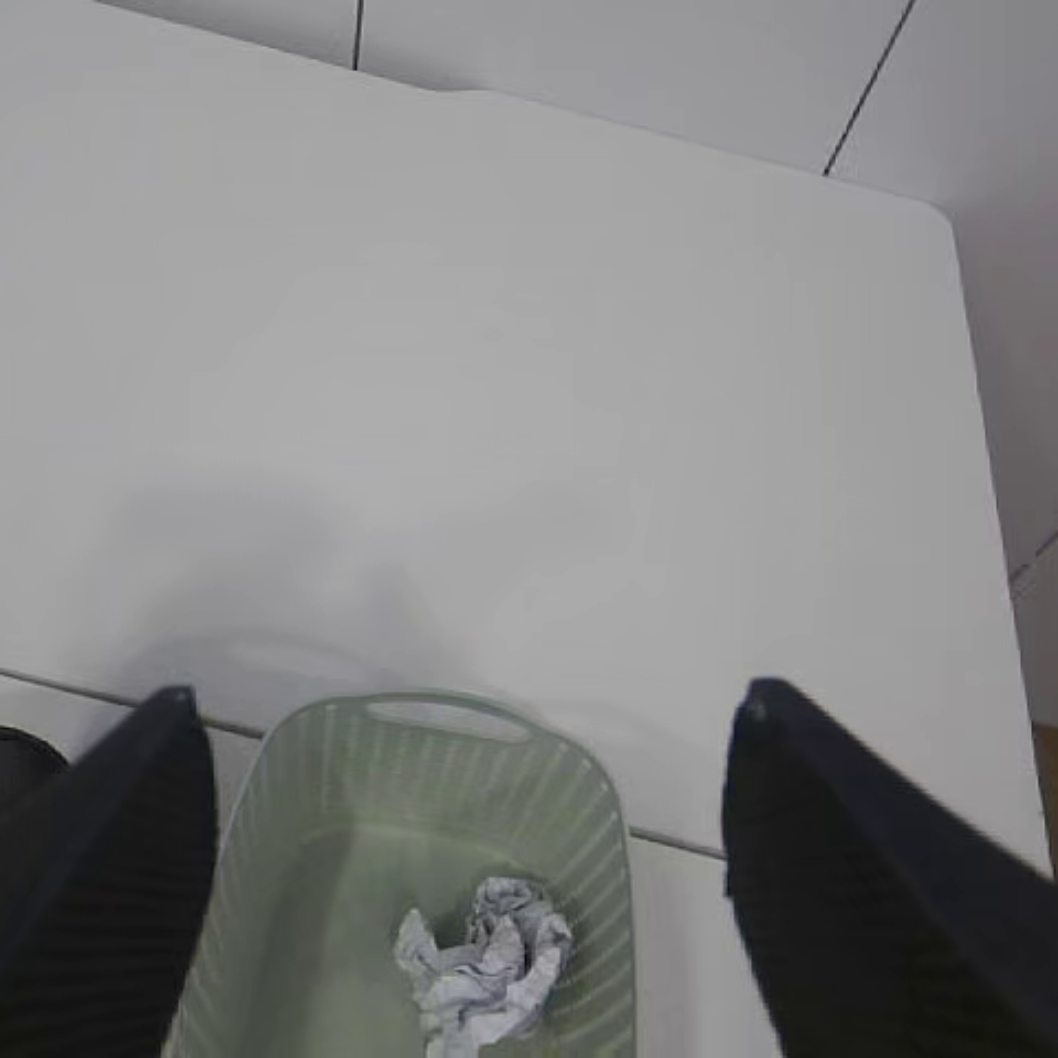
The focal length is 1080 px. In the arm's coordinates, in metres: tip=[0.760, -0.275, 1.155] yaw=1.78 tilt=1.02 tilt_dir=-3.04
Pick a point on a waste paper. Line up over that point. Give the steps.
Waste paper: pixel (483, 959)
Spot straight below the gripper: below the picture
Gap right in the picture ≈ 0.064 m
Gap up in the picture ≈ 0.031 m
Picture right, in the arm's axes = (cos(yaw), sin(yaw)) = (cos(1.78), sin(1.78)) = (-0.208, 0.978)
Picture up, in the arm's axes = (-sin(yaw), cos(yaw)) = (-0.978, -0.208)
Move = gap right × picture right + gap up × picture up = 0.064 × (-0.208, 0.978) + 0.031 × (-0.978, -0.208) = (-0.044, 0.056) m
Target = tip + move = (0.760, -0.275) + (-0.044, 0.056) = (0.716, -0.219) m
Distance to move = √((-0.044)² + 0.056²) = 0.071 m
Already lined up (within 0.02 m)? 0.071 ≥ 0.02, so no
